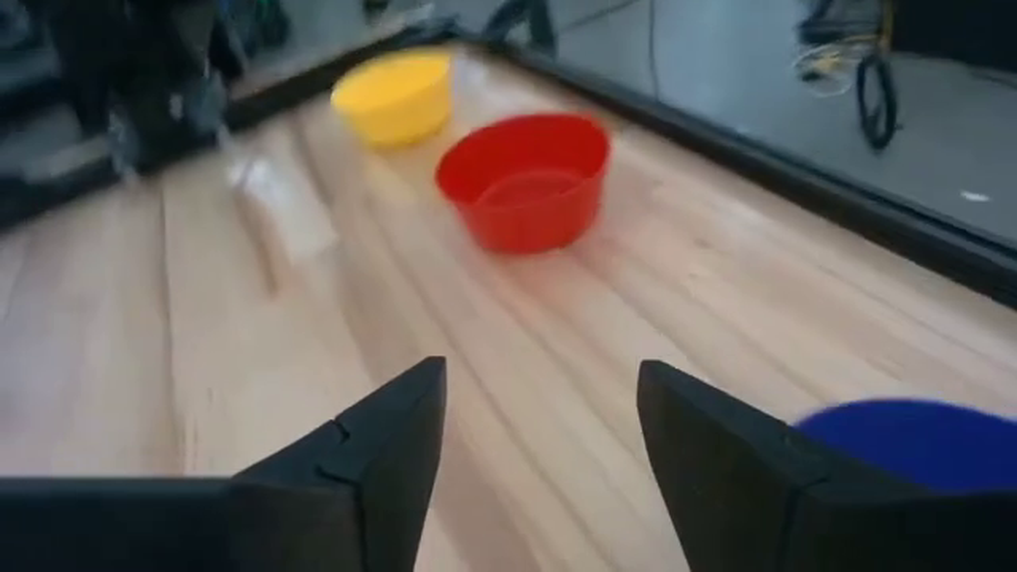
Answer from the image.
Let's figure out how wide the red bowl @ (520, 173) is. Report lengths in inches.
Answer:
Best guess: 4.4 in.
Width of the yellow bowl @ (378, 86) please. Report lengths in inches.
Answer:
I'd say 4.5 in.
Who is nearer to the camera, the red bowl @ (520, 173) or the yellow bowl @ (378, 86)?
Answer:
The red bowl, I think.
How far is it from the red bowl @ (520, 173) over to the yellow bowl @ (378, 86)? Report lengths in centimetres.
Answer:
~22.7 cm
